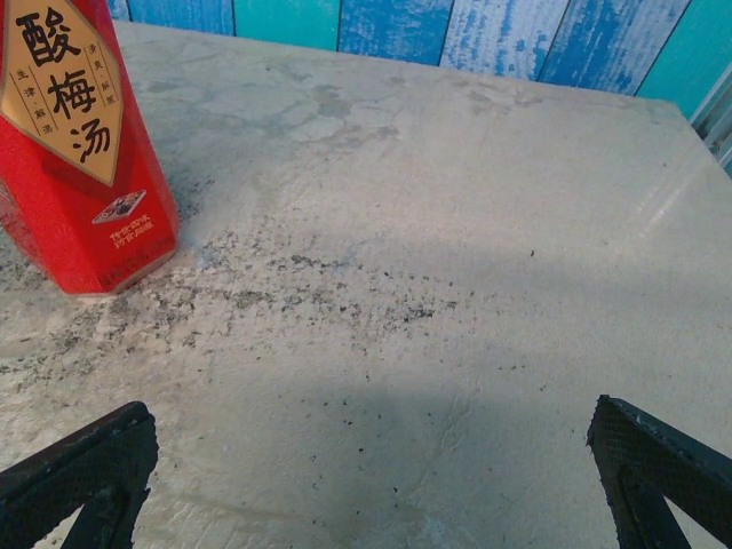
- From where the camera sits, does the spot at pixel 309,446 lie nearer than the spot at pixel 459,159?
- Yes
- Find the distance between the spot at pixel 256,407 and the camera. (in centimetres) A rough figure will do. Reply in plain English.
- Approximately 18 centimetres.
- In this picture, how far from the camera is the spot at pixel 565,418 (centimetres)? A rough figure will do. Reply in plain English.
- Maybe 19 centimetres.
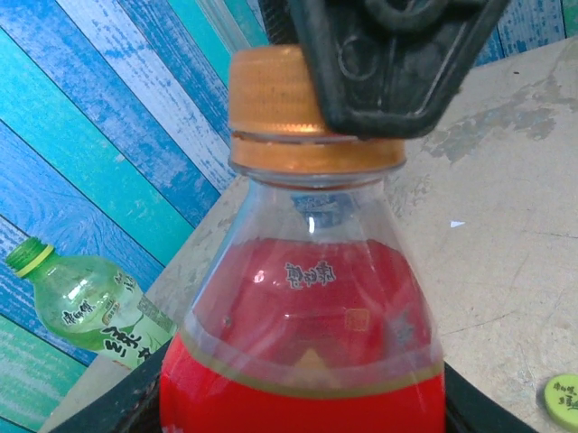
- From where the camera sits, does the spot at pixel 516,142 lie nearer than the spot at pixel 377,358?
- No
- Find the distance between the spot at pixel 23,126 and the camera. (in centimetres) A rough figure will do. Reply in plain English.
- Approximately 50 centimetres.
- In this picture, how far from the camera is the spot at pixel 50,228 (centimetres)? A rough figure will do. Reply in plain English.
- Maybe 51 centimetres.
